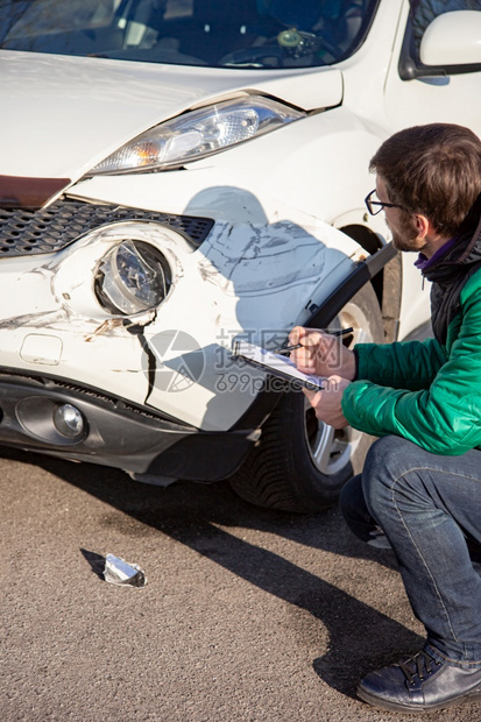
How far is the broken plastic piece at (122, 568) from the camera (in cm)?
269.1
